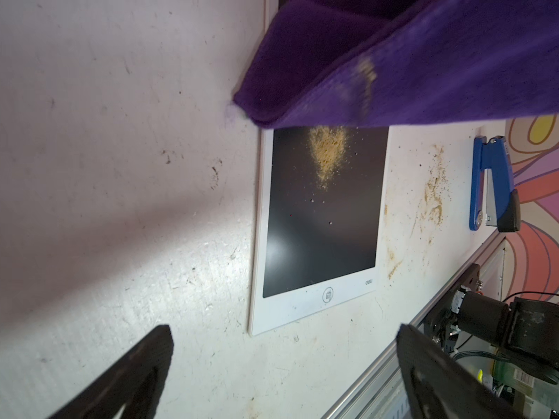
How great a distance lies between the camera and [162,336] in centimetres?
9.3

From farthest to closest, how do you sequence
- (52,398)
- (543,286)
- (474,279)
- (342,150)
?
1. (543,286)
2. (474,279)
3. (342,150)
4. (52,398)

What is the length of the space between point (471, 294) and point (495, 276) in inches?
9.77

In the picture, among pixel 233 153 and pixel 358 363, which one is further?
pixel 358 363

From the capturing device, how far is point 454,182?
0.350m

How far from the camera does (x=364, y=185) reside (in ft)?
0.740

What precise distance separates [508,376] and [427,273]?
21.27 inches

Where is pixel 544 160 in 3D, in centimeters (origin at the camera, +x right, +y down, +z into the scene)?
(54.9, -9.6, 47.9)

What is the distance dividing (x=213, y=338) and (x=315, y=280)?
0.299ft

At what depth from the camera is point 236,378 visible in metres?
0.172

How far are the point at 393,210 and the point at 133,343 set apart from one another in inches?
10.06

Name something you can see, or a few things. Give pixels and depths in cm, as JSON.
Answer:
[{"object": "table", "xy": [283, 362], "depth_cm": 19.7}]

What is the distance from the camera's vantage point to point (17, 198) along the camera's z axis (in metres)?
0.097

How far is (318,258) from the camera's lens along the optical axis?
0.203 m

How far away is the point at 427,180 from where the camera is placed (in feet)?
0.984

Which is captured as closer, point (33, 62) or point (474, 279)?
point (33, 62)

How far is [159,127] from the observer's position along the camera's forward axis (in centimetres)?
12.3

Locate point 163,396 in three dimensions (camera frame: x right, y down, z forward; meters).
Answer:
(-0.070, 0.106, 0.143)
